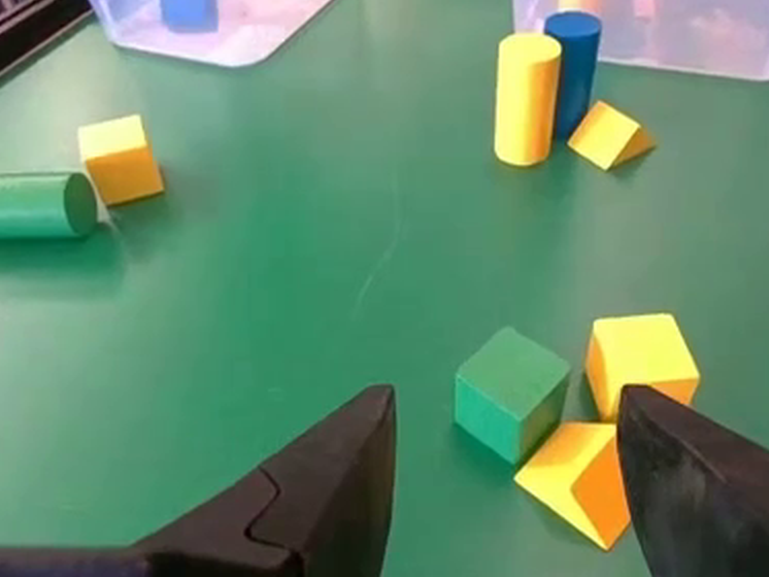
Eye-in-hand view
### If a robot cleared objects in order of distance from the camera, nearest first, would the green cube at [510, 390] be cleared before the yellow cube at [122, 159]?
yes

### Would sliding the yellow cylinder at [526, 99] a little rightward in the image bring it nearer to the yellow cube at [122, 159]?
no

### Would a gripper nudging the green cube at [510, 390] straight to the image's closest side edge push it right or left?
right

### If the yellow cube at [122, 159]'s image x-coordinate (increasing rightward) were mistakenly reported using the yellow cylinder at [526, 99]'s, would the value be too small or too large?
too large

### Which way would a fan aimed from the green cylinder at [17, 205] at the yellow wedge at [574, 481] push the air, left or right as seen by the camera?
right

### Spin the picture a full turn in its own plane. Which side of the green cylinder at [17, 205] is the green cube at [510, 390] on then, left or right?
right

